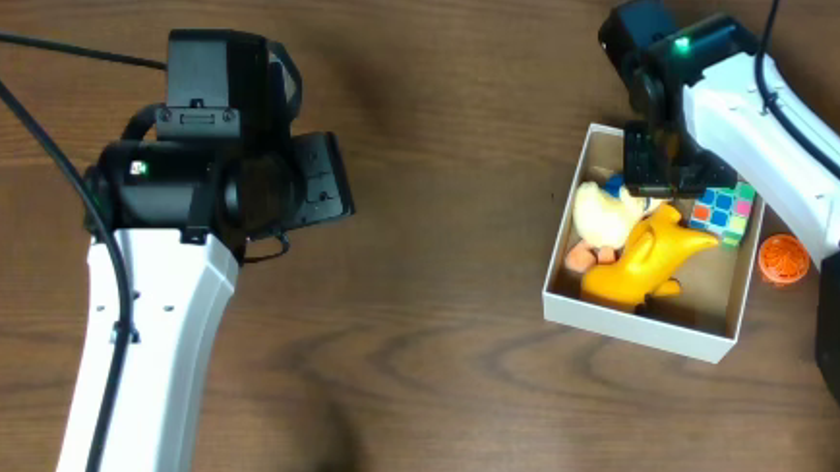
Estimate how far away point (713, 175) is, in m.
0.790
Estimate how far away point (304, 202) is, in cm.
65.5
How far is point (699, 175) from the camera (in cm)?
78.4
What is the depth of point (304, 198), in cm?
65.4
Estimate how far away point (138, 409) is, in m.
0.421
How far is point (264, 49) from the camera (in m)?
0.567
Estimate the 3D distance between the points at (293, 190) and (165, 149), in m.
0.144
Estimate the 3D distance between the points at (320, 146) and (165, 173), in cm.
18.5
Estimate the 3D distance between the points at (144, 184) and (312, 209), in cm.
18.9
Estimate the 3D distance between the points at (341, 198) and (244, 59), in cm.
14.1
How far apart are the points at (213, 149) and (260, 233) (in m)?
0.183
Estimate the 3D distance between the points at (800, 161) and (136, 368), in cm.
38.7
